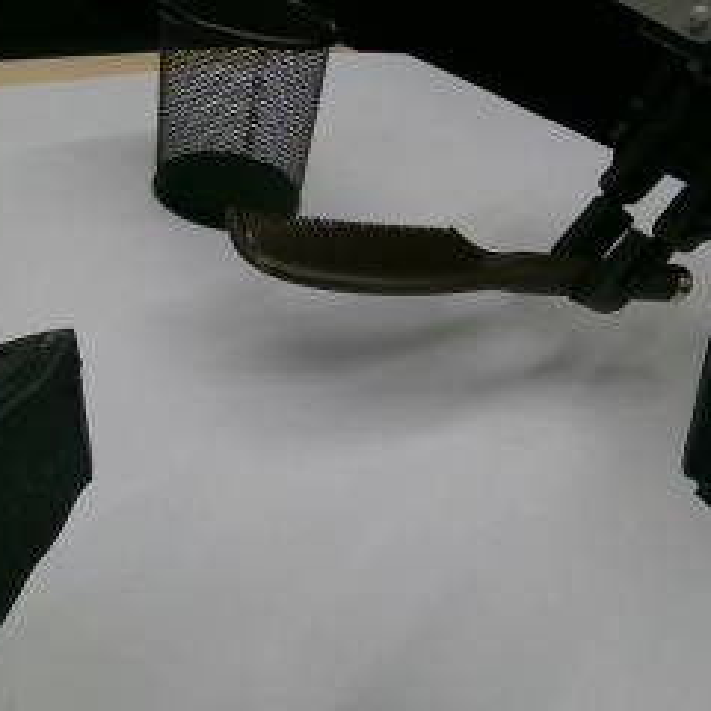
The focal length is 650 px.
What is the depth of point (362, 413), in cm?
25.7
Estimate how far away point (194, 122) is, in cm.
30.6
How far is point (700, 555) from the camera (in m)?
0.239
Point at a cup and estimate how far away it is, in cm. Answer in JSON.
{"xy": [244, 48], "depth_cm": 27.9}
